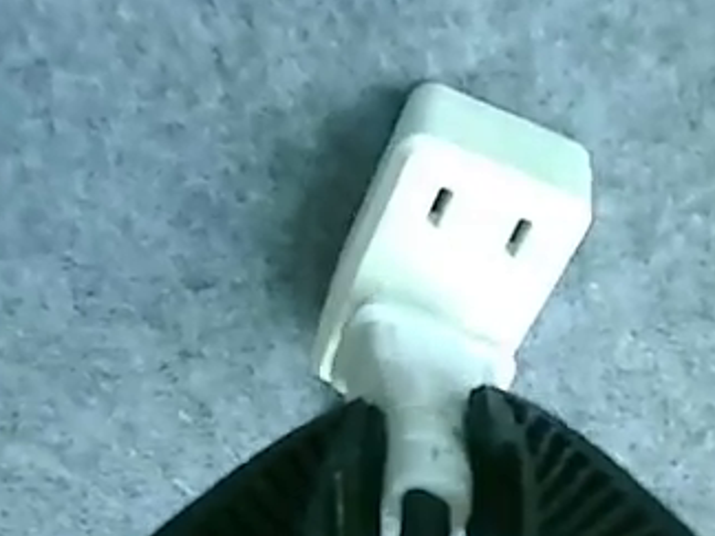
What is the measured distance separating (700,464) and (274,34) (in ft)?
0.292

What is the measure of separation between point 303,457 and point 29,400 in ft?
0.267

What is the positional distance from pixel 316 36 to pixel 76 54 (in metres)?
0.031

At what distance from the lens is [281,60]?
0.394ft

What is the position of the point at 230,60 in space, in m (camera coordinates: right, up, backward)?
(-0.015, 0.025, -0.122)

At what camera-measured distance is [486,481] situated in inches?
4.44

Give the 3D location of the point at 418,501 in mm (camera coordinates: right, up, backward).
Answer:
(7, -26, -113)

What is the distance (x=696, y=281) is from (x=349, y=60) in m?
0.053

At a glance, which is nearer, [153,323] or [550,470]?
[550,470]

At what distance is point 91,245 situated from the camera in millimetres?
148

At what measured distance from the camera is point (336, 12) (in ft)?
0.374

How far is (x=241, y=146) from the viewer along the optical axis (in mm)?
130

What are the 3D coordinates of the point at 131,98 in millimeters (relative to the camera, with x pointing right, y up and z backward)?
(-28, 22, -130)

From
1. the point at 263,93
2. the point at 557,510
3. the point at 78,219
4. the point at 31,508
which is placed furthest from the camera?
the point at 31,508

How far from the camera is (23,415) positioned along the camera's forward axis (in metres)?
0.180

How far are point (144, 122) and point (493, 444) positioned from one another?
61mm

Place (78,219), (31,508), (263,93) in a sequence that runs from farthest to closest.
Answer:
(31,508)
(78,219)
(263,93)

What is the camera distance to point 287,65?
0.120 m

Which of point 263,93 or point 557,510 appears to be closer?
point 557,510

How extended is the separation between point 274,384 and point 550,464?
0.061m

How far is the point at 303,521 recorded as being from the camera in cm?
10.2

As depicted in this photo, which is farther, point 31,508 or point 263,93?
point 31,508

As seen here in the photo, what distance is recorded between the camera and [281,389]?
159 mm
